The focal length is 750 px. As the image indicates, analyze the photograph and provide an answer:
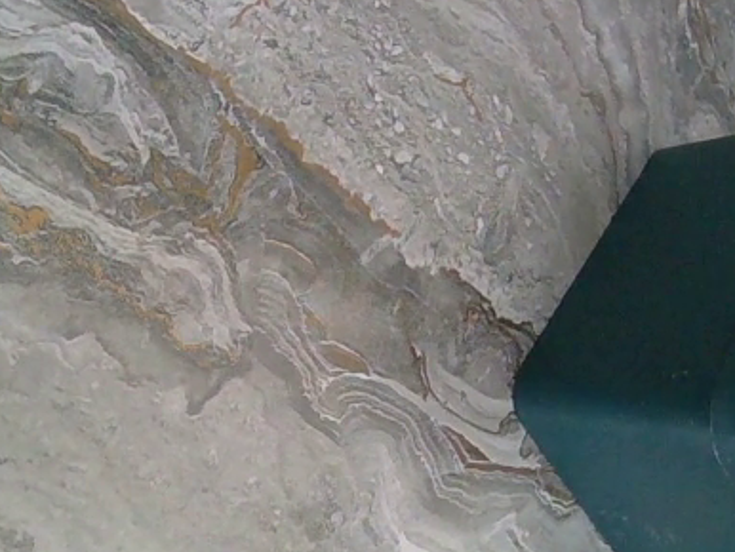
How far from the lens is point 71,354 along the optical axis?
0.141 m

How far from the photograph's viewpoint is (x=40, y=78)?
0.140 meters

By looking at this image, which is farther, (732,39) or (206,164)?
(732,39)

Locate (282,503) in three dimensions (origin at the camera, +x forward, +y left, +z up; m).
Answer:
(0.172, 0.020, -0.054)

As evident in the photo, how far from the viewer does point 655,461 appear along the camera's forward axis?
0.633 ft

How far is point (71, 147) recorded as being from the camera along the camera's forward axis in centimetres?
14.3

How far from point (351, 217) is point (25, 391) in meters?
0.088

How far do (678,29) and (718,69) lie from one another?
31 mm

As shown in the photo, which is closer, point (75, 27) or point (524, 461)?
point (75, 27)

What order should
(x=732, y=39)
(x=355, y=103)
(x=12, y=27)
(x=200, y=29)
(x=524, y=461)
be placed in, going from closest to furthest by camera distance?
(x=12, y=27)
(x=200, y=29)
(x=355, y=103)
(x=524, y=461)
(x=732, y=39)

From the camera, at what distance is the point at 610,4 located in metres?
0.263

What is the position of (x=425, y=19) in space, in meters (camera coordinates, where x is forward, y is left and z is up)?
(0.206, -0.015, 0.068)

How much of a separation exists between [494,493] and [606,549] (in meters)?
0.063

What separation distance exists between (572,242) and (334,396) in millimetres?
104

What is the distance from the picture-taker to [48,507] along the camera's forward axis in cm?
13.7

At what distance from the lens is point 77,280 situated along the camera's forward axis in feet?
0.468

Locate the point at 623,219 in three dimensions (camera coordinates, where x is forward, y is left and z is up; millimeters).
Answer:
(254, -83, 18)

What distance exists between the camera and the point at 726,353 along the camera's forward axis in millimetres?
186

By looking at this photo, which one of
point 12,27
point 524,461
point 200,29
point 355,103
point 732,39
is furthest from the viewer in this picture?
point 732,39

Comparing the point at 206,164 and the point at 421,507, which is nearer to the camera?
the point at 206,164

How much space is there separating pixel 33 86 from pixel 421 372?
0.387ft

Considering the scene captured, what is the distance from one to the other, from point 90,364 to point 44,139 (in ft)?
0.146

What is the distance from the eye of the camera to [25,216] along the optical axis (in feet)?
0.449
